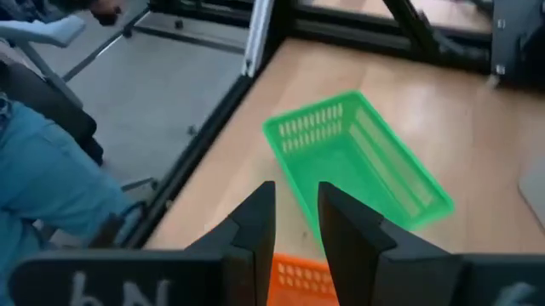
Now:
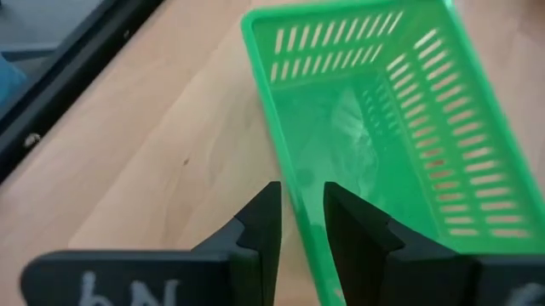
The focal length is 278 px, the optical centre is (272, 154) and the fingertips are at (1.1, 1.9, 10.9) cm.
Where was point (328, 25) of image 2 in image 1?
[303, 117]
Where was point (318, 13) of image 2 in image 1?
[295, 113]
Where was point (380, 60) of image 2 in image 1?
[344, 129]
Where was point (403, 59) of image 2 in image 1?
[353, 126]
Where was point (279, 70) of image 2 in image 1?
[287, 145]
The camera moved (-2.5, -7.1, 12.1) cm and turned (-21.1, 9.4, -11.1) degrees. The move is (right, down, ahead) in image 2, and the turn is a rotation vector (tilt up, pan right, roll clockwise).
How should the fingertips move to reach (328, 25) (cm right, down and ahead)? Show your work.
In image 1: (303, 117)
Lens distortion: small
Corrected for the turn = (303, 117) rotated by (21.1, -9.4, 11.1) degrees = (276, 6)
Parallax in x = 276 - 328 = -52 px
Pixels from centre = 276 - 272 = 4 px
Depth = (focal length × move right - pixels from centre × move ahead) / parallax = (278 × (-2.5) - 4 × 12.1) / (-52) = (-695 - 48.4) / (-52) = -743.4 / (-52) = 14.3 cm
Right of the camera = (x - centre x) × depth / focal length = (328 - 272) × 14.3 / 278 = 2.9 cm
Down from the camera = (y - centre y) × depth / focal length = (25 - 154) × 14.3 / 278 = -6.6 cm
Offset = (right, down, depth) - fingertips = (2.9, -6.6, 14.3) - (1.1, 1.9, 10.9) = (1.8, -8.5, 3.4) cm
Between the fingers? no
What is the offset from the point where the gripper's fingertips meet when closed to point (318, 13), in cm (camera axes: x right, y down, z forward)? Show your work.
In image 1: (295, 113)
Lens distortion: small
Corrected for the turn = (295, 113) rotated by (21.1, -9.4, 11.1) degrees = (268, -1)
Parallax in x = 268 - 318 = -50 px
Pixels from centre = 268 - 272 = -4 px
Depth = (focal length × move right - pixels from centre × move ahead) / parallax = (278 × (-2.5) - (-4) × 12.1) / (-50) = (-695 - (-48.4)) / (-50) = -646.6 / (-50) = 12.9 cm
Right of the camera = (x - centre x) × depth / focal length = (318 - 272) × 12.9 / 278 = 2.1 cm
Down from the camera = (y - centre y) × depth / focal length = (13 - 154) × 12.9 / 278 = -6.5 cm
Offset = (right, down, depth) - fingertips = (2.1, -6.5, 12.9) - (1.1, 1.9, 10.9) = (1.0, -8.4, 2.0) cm
Between the fingers? no
